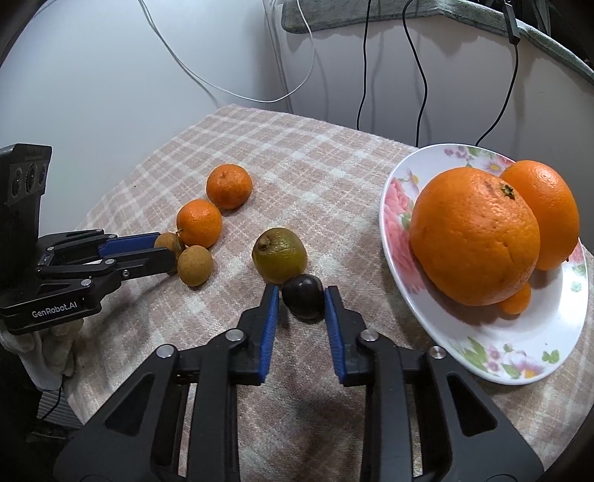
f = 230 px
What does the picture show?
Robot grippers are working over a checked cloth with several fruits on it, beside a floral plate of orange fruit.
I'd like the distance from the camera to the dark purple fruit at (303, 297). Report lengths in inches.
4.4 inches
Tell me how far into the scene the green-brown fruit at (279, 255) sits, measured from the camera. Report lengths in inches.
4.8 inches
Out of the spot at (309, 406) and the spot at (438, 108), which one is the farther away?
the spot at (438, 108)
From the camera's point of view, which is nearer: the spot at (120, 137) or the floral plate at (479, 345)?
the floral plate at (479, 345)
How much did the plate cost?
I can't tell the plate's price from a photo.
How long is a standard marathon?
A standard marathon is about 42.2 kilometres long.
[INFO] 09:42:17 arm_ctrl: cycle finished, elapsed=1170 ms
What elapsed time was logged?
1170 ms
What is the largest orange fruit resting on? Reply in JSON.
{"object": "largest orange fruit", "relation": "on", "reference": "plate"}
